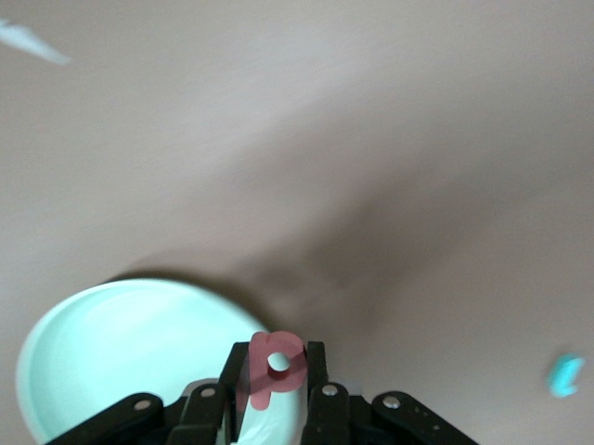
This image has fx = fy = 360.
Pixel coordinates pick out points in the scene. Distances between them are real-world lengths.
Input: Work out how far pixel x=518, y=105 is from pixel x=1, y=315.
Output: About 39.6 centimeters.
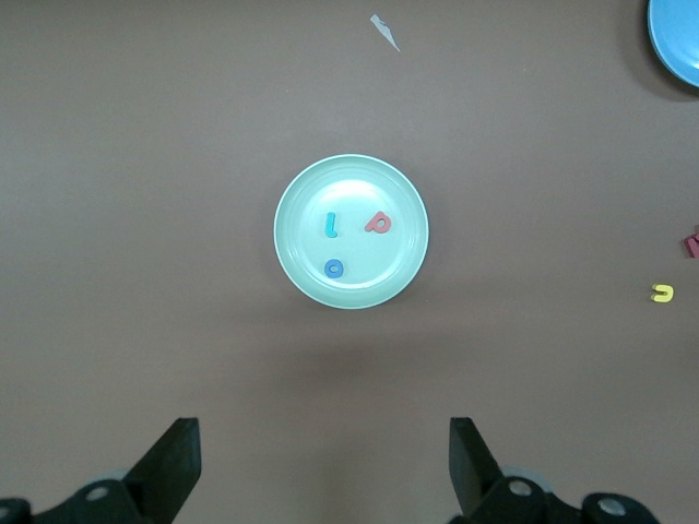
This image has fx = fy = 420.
Input: Work out how far pixel x=556, y=342 is from pixel x=79, y=366.
Output: About 67.6 centimeters.
